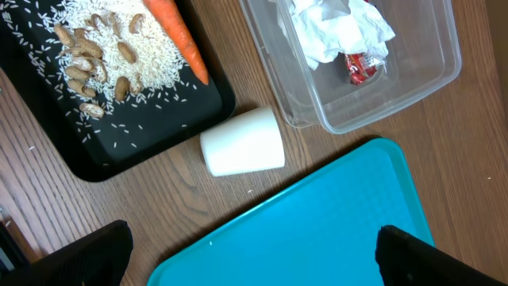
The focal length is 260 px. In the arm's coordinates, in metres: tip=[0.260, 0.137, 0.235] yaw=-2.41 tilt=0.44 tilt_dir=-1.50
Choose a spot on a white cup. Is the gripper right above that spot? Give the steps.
White cup: at (242, 147)
Where the gripper would land: (204, 155)
Error right in the picture ≈ 0.039 m
Error up in the picture ≈ 0.009 m
Picture right, in the arm's axes = (cos(yaw), sin(yaw)) = (cos(-2.41), sin(-2.41)) = (-0.744, -0.668)
Picture up, in the arm's axes = (-sin(yaw), cos(yaw)) = (0.668, -0.744)
Move = error right · picture right + error up · picture up = 0.039 · (-0.744, -0.668) + 0.009 · (0.668, -0.744) = (-0.023, -0.033) m
Goal = tip + move = (0.260, 0.137) + (-0.023, -0.033) = (0.237, 0.104) m
Length of the move = √((-0.023)² + (-0.033)²) = 0.040 m
Lined up (within 0.02 m)? 0.040 ≥ 0.02, so no
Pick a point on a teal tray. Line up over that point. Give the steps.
Teal tray: at (298, 241)
Where the gripper would land: (204, 155)
Error right in the picture ≈ 0.139 m
Error up in the picture ≈ -0.141 m
Picture right, in the arm's axes = (cos(yaw), sin(yaw)) = (cos(-2.41), sin(-2.41)) = (-0.744, -0.668)
Picture up, in the arm's axes = (-sin(yaw), cos(yaw)) = (0.668, -0.744)
Move = error right · picture right + error up · picture up = 0.139 · (-0.744, -0.668) + (-0.141) · (0.668, -0.744) = (-0.198, 0.012) m
Goal = tip + move = (0.260, 0.137) + (-0.198, 0.012) = (0.062, 0.149) m
Length of the move = √((-0.198)² + 0.012²) = 0.198 m
Lined up before moving (within 0.02 m)? 0.198 ≥ 0.02, so no
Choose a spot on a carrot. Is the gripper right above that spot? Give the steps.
Carrot: at (171, 18)
Where the gripper would land: (204, 155)
Error right in the picture ≈ -0.031 m
Error up in the picture ≈ 0.147 m
Picture right, in the arm's axes = (cos(yaw), sin(yaw)) = (cos(-2.41), sin(-2.41)) = (-0.744, -0.668)
Picture up, in the arm's axes = (-sin(yaw), cos(yaw)) = (0.668, -0.744)
Move = error right · picture right + error up · picture up = -0.031 · (-0.744, -0.668) + 0.147 · (0.668, -0.744) = (0.121, -0.089) m
Goal = tip + move = (0.260, 0.137) + (0.121, -0.089) = (0.381, 0.048) m
Length of the move = √(0.121² + (-0.089)²) = 0.150 m
Lined up (within 0.02 m)? 0.150 ≥ 0.02, so no
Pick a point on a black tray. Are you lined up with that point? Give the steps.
Black tray: at (96, 160)
Where the gripper would land: (204, 155)
Error right in the picture ≈ -0.121 m
Error up in the picture ≈ -0.009 m
Picture right, in the arm's axes = (cos(yaw), sin(yaw)) = (cos(-2.41), sin(-2.41)) = (-0.744, -0.668)
Picture up, in the arm's axes = (-sin(yaw), cos(yaw)) = (0.668, -0.744)
Move = error right · picture right + error up · picture up = -0.121 · (-0.744, -0.668) + (-0.009) · (0.668, -0.744) = (0.084, 0.088) m
Goal = tip + move = (0.260, 0.137) + (0.084, 0.088) = (0.344, 0.225) m
Length of the move = √(0.084² + 0.088²) = 0.122 m
Lined up (within 0.02 m)? 0.122 ≥ 0.02, so no
